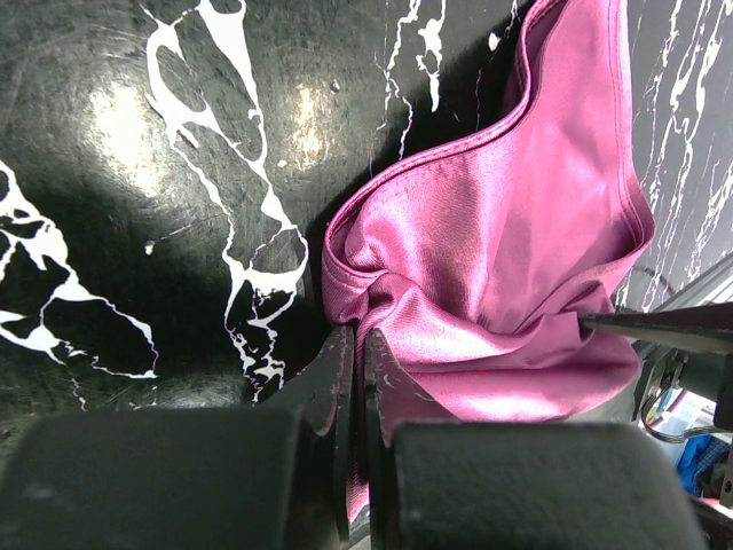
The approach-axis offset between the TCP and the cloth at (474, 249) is 0.034 m.
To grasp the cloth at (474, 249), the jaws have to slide right.
